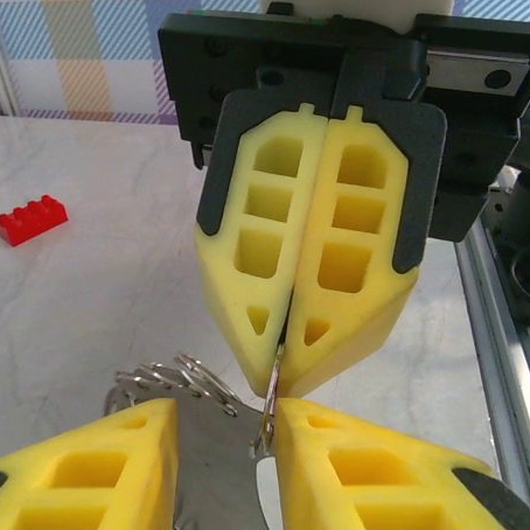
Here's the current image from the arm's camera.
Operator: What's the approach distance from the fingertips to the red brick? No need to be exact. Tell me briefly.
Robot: I'd say 36 cm.
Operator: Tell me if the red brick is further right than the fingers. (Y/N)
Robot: N
